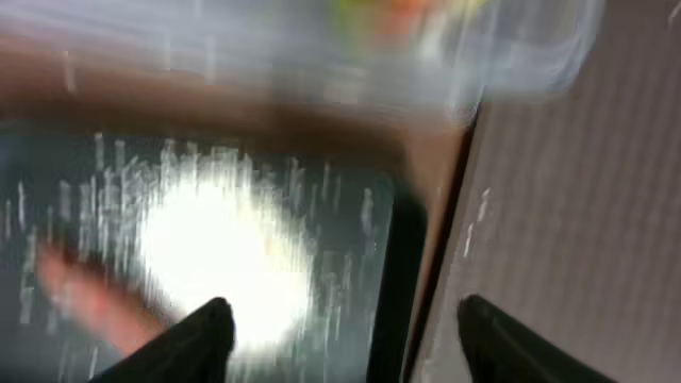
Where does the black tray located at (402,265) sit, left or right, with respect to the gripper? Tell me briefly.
The black tray located at (402,265)? right.
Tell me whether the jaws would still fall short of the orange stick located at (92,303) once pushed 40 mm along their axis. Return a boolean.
True
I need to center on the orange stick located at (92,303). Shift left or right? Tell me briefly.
Left!
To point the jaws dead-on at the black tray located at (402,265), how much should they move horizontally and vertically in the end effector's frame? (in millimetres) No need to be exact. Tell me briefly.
The gripper should go 43 mm right and 84 mm down.
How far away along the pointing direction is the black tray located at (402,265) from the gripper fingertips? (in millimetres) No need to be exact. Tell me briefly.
129 mm or so.
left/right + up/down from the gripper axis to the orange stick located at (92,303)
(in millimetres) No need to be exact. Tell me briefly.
Go 153 mm left and 82 mm down.
